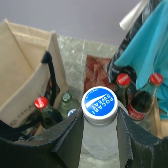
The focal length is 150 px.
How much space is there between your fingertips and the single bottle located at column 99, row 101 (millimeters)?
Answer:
22 mm
